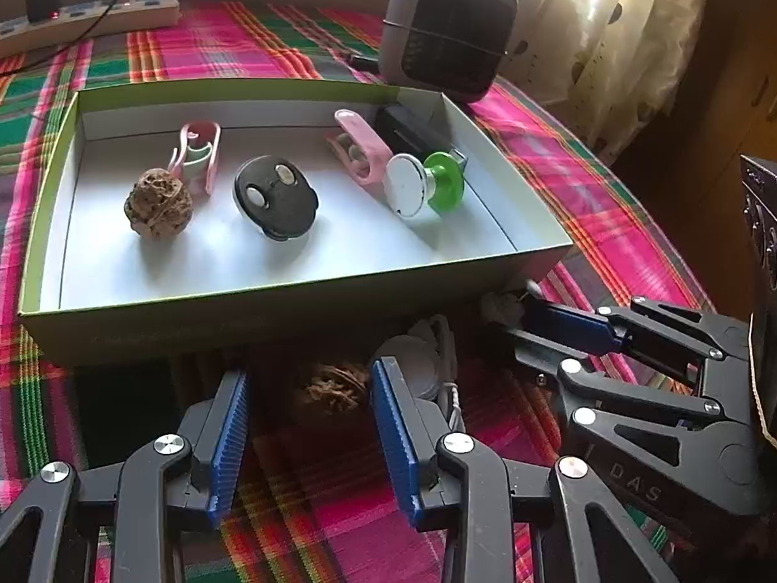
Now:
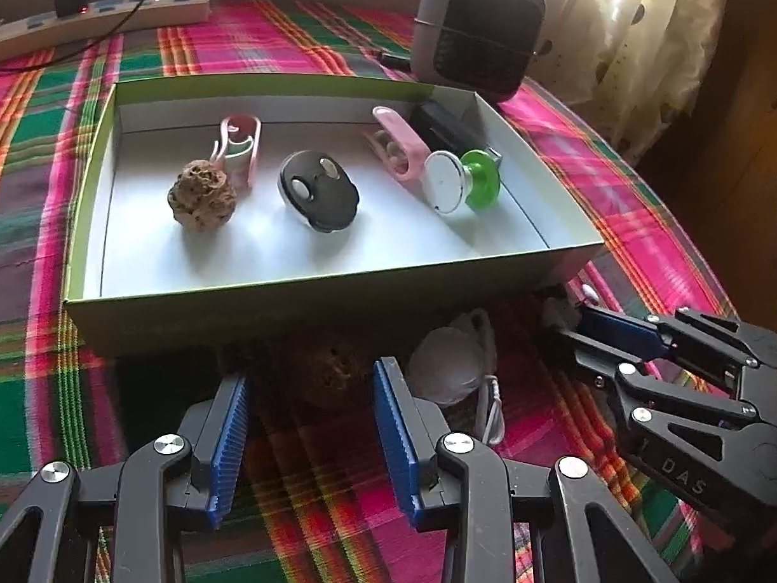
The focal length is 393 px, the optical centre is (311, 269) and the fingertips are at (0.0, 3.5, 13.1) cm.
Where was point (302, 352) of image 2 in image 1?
[259, 362]
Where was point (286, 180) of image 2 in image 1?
[241, 188]
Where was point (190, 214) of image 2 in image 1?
[145, 224]
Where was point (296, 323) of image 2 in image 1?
[249, 333]
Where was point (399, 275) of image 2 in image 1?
[358, 282]
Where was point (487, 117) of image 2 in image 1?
[454, 118]
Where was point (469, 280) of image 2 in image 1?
[431, 286]
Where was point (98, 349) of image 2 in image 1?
[56, 360]
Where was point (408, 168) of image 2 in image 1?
[369, 172]
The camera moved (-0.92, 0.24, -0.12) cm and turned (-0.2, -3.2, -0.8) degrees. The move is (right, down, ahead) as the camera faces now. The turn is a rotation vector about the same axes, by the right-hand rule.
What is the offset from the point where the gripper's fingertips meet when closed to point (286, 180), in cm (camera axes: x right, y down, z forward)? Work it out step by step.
Same point in image 1: (241, 188)
Lens distortion: too large to triangulate
Depth by eye ≈ 16.1 cm
Right of the camera = (x - centre x) * depth / focal length = (286 - 311) * 16.1 / 393 = -1.0 cm
Down from the camera = (y - centre y) * depth / focal length = (180 - 269) * 16.1 / 393 = -3.6 cm
Offset = (right, down, depth) - fingertips = (-1.0, -3.6, 16.1) - (0.0, 3.5, 13.1) = (-1.0, -7.1, 3.0) cm
Between the fingers? no
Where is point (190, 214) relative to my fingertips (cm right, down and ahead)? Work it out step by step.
Same point in image 1: (145, 224)
Lens distortion: too large to triangulate
Depth by eye ≈ 14.7 cm
Right of the camera ≈ -4.7 cm
Down from the camera ≈ -2.1 cm
Offset = (right, down, depth) - fingertips = (-4.7, -2.1, 14.7) - (0.0, 3.5, 13.1) = (-4.7, -5.6, 1.6) cm
Between the fingers? no
